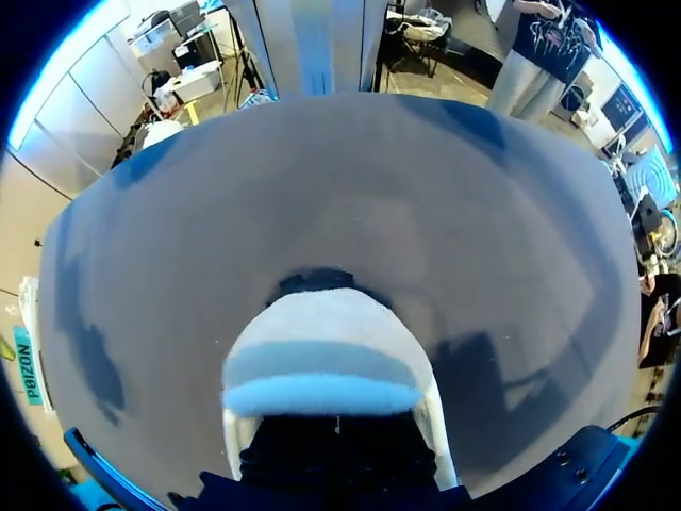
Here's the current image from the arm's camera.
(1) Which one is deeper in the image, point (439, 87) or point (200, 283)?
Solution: point (439, 87)
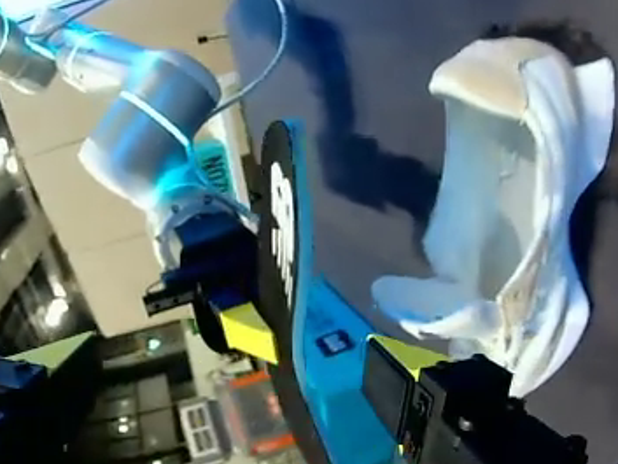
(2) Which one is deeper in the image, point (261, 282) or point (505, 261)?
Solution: point (505, 261)
